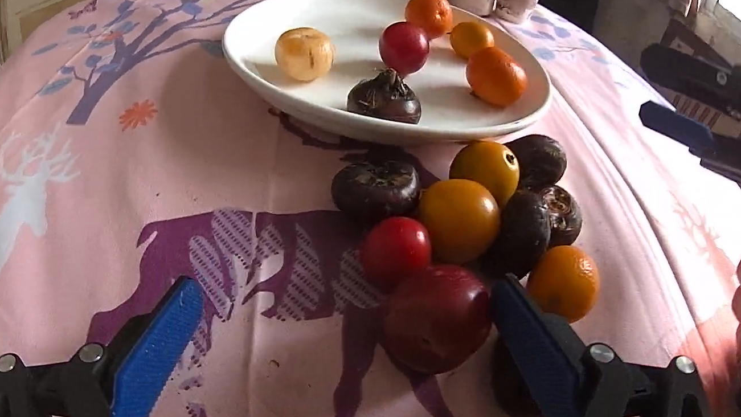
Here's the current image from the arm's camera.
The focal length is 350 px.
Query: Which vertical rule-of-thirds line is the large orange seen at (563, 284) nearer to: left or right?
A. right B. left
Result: A. right
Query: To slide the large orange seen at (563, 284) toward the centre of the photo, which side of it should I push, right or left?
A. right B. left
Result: A. right
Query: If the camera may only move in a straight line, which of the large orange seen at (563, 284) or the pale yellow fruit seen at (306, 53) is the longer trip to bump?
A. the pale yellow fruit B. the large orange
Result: A. the pale yellow fruit
